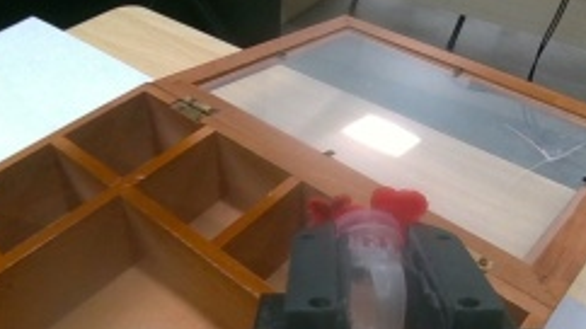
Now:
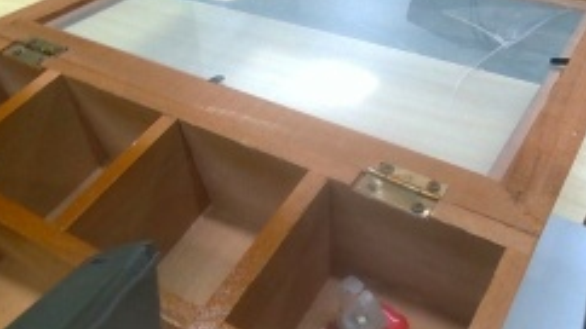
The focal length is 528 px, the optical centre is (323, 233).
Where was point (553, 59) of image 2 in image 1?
[585, 177]
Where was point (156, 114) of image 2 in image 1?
[286, 174]
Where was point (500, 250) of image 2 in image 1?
[525, 313]
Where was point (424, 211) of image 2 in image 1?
hidden
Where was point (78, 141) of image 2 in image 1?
[213, 179]
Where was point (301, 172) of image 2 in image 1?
hidden
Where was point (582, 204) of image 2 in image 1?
out of view
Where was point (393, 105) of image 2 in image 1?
[458, 194]
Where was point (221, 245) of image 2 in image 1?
hidden
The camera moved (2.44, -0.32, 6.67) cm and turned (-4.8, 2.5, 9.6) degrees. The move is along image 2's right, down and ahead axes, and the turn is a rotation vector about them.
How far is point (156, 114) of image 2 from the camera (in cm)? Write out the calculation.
Same point in image 1: (286, 174)
Lens distortion: small
Corrected for the turn = (286, 174) rotated by (4.8, -2.5, -9.6) degrees = (249, 138)
Shift in x = 249 − 156 = 93 px
Pixels from centre = 249 − 323 = -74 px
Depth = (focal length × move right − pixels from centre × move ahead) ÷ shift = (528 × 2.44 − (-74) × 6.67) ÷ 93 = (1288.32 − (-493.58)) ÷ 93 = 1781.9 ÷ 93 = 19.2 cm
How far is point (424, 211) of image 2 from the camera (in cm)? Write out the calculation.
Same point in image 1: hidden, so can't triangulate
Depth by eye ≈ 15.6 cm
